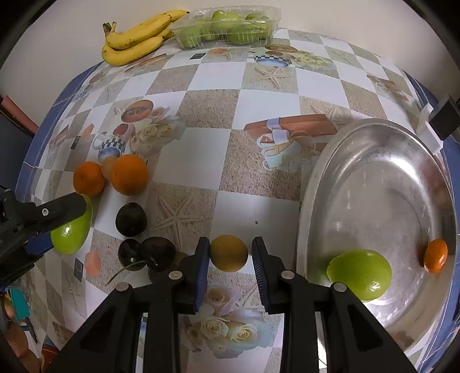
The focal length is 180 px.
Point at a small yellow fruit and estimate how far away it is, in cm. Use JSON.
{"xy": [227, 251], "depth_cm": 11.0}
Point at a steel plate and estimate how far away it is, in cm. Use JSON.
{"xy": [377, 192], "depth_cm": 12.1}
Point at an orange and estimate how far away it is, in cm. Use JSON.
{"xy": [130, 172], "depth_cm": 12.8}
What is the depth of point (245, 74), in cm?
17.8
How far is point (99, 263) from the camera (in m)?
0.135
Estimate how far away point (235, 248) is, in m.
0.111
